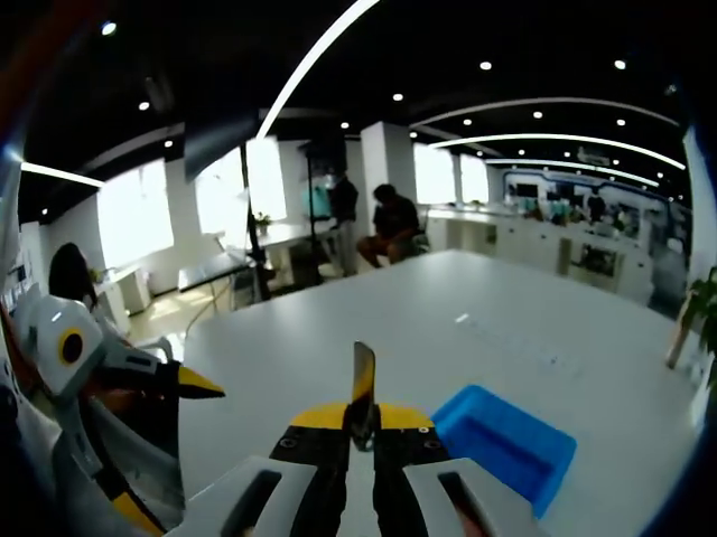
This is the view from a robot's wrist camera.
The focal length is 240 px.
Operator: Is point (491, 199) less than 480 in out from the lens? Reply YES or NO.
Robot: YES
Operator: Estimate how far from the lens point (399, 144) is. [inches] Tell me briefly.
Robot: The range from the camera to point (399, 144) is 132.2 in.
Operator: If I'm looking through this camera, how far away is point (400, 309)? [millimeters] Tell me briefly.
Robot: The camera is separated from point (400, 309) by 582 mm.
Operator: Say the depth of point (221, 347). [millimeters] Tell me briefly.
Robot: The camera is separated from point (221, 347) by 460 mm.
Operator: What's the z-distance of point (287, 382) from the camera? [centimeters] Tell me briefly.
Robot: From where the picture was taken, point (287, 382) is about 36.2 cm away.
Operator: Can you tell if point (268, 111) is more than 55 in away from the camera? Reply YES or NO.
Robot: YES
